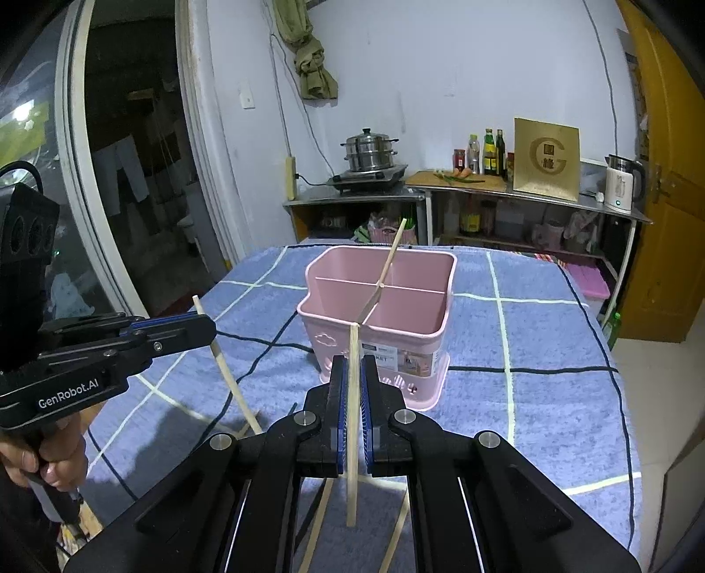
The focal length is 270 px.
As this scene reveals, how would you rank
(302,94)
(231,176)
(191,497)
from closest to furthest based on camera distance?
1. (191,497)
2. (231,176)
3. (302,94)

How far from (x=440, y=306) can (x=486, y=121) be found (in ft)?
4.685

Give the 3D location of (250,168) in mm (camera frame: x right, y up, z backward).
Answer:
(-474, 605, -1128)

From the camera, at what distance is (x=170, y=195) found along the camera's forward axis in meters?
2.548

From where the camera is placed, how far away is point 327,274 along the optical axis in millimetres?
311

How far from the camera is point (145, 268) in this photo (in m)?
2.678

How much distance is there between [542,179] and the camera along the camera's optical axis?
0.809 metres

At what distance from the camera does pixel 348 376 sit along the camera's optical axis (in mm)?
109

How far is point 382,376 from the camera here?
268 mm

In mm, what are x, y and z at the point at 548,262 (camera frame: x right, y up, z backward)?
(413, 71, -452)

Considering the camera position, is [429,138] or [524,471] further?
[429,138]

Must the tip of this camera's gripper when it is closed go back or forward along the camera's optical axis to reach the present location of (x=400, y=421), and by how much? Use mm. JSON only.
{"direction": "back", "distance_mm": 53}

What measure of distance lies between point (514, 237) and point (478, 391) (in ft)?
4.267

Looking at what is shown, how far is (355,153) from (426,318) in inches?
47.90

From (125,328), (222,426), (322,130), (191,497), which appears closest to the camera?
(191,497)

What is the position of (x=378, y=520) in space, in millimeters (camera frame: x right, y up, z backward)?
(24, -195, -174)

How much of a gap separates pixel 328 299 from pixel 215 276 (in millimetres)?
2030

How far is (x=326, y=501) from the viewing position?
0.195 metres

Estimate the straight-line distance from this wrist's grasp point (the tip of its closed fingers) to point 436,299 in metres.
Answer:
0.141

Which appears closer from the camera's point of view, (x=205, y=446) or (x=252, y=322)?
(x=205, y=446)

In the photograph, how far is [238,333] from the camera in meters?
0.430

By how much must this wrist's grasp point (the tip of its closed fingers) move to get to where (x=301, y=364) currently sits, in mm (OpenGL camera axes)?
(-67, -55, -222)

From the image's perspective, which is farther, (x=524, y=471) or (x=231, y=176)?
(x=231, y=176)

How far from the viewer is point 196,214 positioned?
67.49 inches

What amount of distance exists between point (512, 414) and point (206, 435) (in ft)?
1.159

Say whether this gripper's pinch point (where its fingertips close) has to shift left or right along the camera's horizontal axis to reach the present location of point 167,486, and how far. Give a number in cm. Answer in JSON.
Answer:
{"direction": "left", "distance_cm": 4.8}

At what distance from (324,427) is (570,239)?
1.575 m
